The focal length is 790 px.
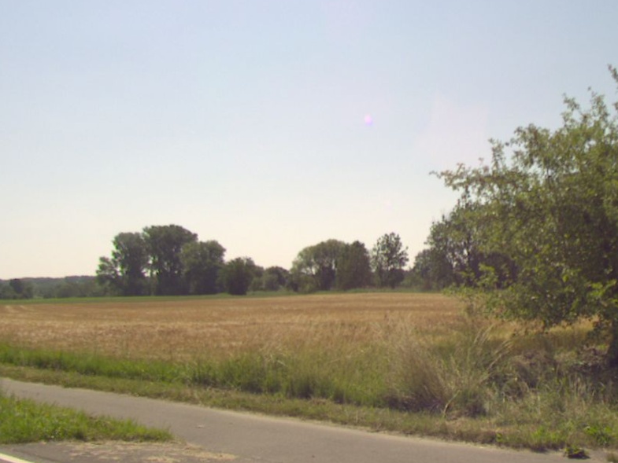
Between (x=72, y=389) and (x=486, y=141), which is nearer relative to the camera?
(x=486, y=141)

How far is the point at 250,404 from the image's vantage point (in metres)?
12.0

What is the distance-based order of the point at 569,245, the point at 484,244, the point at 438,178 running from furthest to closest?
the point at 484,244 → the point at 438,178 → the point at 569,245

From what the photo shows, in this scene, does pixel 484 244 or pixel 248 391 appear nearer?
pixel 248 391

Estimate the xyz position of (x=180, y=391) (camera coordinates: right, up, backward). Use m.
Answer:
(-2.16, -2.67, -13.65)

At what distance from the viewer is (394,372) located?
40.6 ft

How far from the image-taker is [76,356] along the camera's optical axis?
20286 mm

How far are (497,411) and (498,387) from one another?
1.08 ft

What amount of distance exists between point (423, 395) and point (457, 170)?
5772 mm

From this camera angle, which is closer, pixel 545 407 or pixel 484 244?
pixel 545 407

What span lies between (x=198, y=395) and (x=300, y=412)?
121 inches

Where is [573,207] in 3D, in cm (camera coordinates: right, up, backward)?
(437, 40, -1261)

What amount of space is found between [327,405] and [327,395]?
0.48m

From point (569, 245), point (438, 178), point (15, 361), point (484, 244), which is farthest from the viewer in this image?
point (15, 361)

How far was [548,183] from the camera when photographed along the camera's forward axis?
14.0 m

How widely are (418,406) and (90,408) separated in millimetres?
5540

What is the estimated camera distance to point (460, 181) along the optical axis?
14.7 meters

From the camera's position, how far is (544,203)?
1239cm

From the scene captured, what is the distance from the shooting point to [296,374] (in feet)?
41.9

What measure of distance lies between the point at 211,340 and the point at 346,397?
1186cm

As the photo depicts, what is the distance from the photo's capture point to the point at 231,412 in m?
11.9

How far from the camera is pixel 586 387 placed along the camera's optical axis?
35.4 ft

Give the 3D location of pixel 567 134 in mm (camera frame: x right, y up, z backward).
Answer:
(4916, 1793, -14607)
